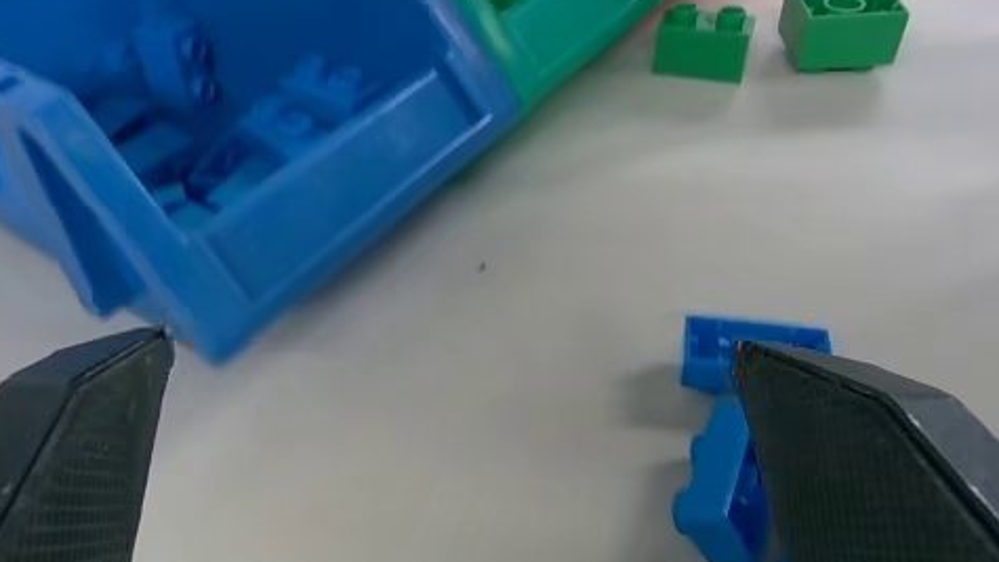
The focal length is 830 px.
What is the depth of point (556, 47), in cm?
26.4
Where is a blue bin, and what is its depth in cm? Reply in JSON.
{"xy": [192, 81], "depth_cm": 31.0}
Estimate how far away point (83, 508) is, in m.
0.073
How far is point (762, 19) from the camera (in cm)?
32.8
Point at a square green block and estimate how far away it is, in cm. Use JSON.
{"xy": [842, 24], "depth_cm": 28.4}
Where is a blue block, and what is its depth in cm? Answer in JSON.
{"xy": [720, 512], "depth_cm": 15.8}
